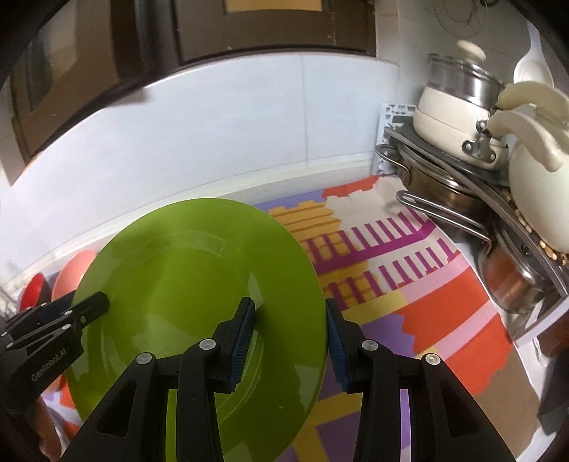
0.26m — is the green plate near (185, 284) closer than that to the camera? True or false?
true
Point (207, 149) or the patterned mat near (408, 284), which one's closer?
It's the patterned mat near (408, 284).
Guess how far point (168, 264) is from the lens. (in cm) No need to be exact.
Its depth is about 16cm.
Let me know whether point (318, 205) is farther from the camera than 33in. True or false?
false
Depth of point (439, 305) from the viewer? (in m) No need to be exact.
Point (439, 305) sits about 0.22m away.
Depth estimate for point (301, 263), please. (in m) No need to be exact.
Roughly 0.12m.
